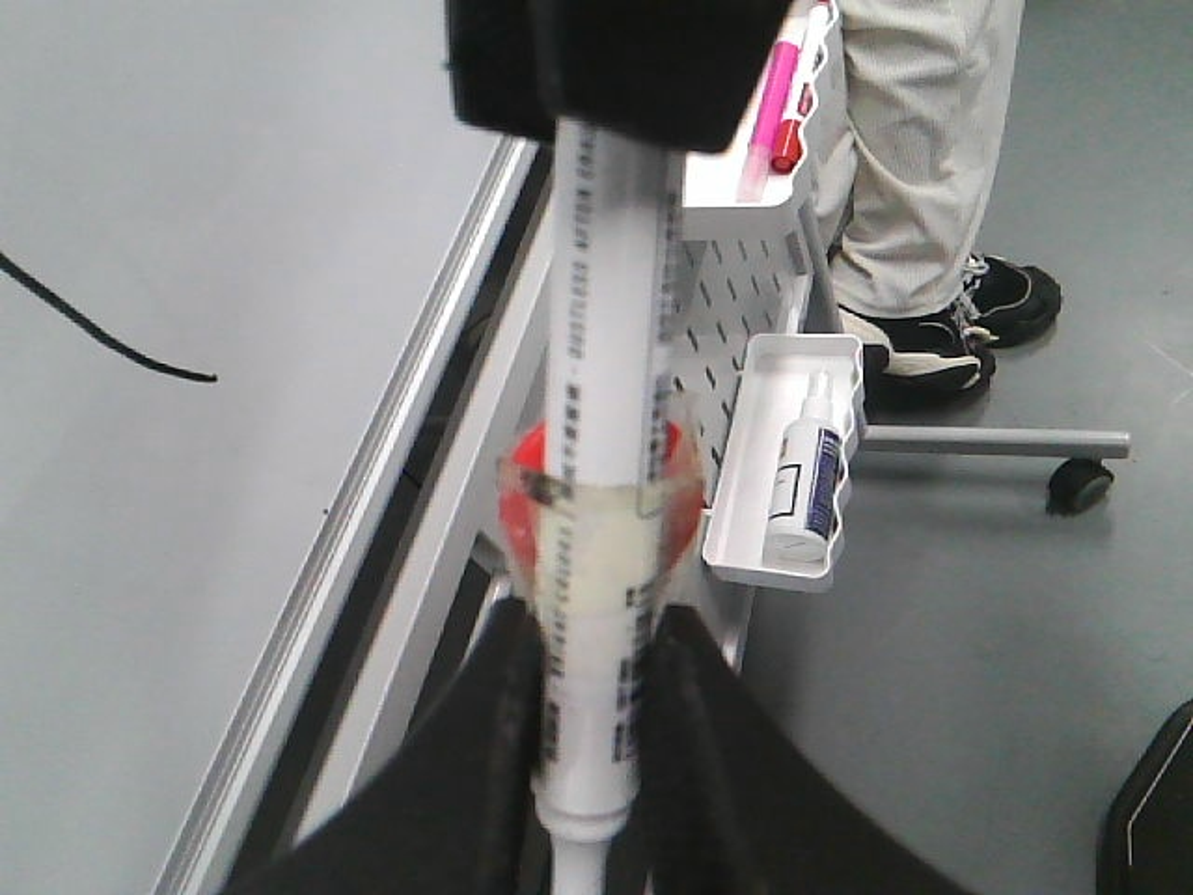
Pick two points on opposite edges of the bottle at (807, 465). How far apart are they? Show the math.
Actual size ≈ 3.9 cm
Endpoints: (779, 461), (838, 471)
Size in pixels = √((838 - 779)² + (471 - 461)²) = 60 px
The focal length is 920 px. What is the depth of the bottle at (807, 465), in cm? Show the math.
Distance from the camera = focal length × actual size / size in pixels = 920 × 3.9 / 60 = 59.8 cm
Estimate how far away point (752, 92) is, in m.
0.09
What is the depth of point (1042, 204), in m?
1.31
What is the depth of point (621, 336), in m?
0.10
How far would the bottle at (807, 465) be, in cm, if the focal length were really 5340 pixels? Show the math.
Distance from the camera = focal length × actual size / size in pixels = 5340 × 3.9 / 60 = 347.1 cm
